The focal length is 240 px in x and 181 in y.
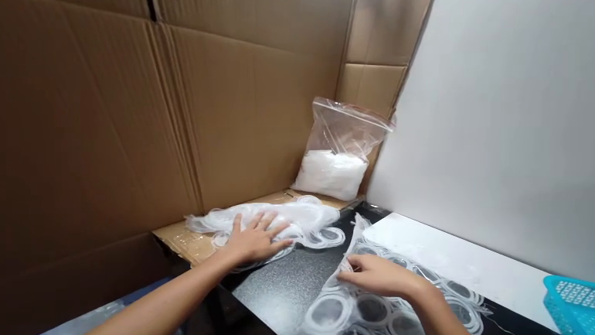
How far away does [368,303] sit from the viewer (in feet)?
1.120

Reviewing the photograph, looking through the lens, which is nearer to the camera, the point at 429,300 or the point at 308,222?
the point at 429,300

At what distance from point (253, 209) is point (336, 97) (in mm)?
442

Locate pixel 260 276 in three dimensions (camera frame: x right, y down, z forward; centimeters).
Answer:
(-6.8, 25.9, 40.2)

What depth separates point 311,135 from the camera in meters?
0.660

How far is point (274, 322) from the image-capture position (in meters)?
0.311

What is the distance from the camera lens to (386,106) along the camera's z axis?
60.6 cm

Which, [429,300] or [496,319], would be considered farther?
[496,319]

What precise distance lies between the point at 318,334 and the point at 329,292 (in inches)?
2.90

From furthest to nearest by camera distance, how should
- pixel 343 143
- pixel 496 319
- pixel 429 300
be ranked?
1. pixel 343 143
2. pixel 496 319
3. pixel 429 300

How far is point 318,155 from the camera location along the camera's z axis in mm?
659

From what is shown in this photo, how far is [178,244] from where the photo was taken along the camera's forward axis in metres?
0.468

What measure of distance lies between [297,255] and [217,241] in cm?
16.6

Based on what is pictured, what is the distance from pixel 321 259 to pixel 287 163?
0.353 m

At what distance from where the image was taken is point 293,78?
570 millimetres

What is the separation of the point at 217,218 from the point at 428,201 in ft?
2.742

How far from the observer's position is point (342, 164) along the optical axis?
0.639 metres

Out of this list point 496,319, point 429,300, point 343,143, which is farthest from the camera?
point 343,143

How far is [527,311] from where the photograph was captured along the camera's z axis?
334 millimetres

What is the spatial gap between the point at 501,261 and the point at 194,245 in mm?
677

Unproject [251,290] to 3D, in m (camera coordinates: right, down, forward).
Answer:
(-0.079, 0.273, 0.370)

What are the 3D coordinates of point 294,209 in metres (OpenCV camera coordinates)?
(-0.008, 0.132, 0.562)
